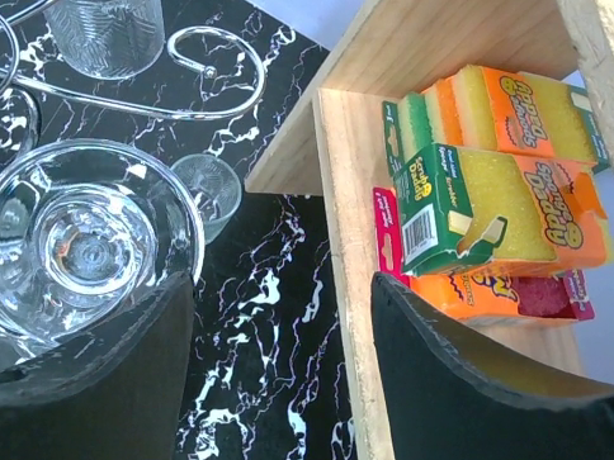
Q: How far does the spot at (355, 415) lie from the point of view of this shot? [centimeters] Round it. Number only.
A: 32
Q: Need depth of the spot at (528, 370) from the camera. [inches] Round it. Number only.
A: 3
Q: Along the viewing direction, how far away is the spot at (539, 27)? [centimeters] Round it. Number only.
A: 35
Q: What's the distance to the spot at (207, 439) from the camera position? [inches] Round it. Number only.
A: 19
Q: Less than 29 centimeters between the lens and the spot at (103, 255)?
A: Yes.
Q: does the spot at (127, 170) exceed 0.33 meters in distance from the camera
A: No.
